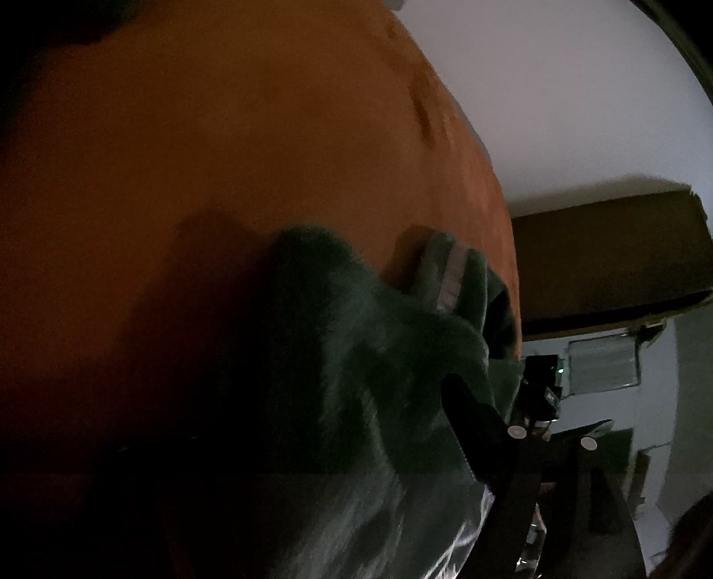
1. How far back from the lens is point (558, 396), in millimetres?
About 411 mm
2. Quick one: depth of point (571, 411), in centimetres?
About 239 cm
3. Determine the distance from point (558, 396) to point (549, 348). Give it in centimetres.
About 301 cm
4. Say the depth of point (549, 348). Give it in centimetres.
About 267 cm
